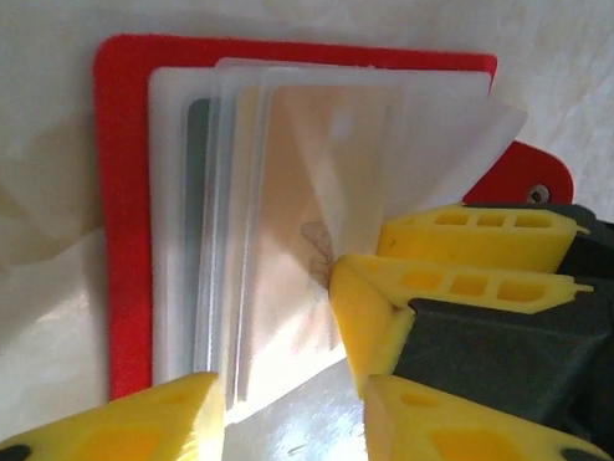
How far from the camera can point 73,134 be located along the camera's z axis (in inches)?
3.53

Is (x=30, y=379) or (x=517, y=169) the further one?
(x=517, y=169)

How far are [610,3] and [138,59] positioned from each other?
0.29 metres

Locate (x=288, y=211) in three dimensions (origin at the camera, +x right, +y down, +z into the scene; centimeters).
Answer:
(-0.5, -0.5, 12.5)

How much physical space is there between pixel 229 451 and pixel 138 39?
126 millimetres

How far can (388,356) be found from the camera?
0.12 m

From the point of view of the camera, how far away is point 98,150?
9.0cm

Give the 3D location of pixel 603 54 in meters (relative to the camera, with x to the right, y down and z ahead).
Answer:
(0.179, -0.107, 0.296)

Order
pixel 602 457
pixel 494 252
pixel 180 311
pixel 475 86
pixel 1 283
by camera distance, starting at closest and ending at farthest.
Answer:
pixel 602 457 < pixel 1 283 < pixel 180 311 < pixel 494 252 < pixel 475 86

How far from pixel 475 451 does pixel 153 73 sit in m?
0.09

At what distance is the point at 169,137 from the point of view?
0.09 metres

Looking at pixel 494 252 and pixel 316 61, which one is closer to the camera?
pixel 316 61

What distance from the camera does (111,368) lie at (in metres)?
0.11

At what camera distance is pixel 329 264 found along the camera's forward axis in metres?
0.15

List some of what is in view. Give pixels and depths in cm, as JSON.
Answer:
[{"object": "card holder", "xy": [124, 228], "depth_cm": 9.8}, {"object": "grey card", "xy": [199, 203], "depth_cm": 10.4}, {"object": "credit cards", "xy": [274, 203], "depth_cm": 12.0}, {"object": "tan card", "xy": [311, 190], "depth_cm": 12.9}]

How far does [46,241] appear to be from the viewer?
93 mm

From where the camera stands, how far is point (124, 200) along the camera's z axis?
0.10 m

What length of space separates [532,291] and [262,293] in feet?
0.21
